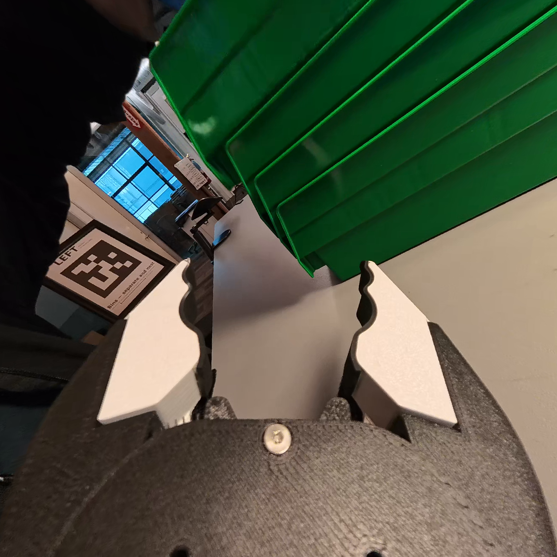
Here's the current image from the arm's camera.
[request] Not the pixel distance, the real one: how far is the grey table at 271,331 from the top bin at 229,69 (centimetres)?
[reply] I get 20.9 cm.
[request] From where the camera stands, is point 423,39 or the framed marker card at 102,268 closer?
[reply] Point 423,39 is closer.
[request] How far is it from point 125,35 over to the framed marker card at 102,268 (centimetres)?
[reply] Straight line: 72.4 cm.
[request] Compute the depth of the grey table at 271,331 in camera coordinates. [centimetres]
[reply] 24.9 cm, roughly.
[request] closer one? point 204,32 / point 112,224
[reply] Going with point 204,32.
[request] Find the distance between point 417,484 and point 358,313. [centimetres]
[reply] Roughly 6.8 cm in a straight line.
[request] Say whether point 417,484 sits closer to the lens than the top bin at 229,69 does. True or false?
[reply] True
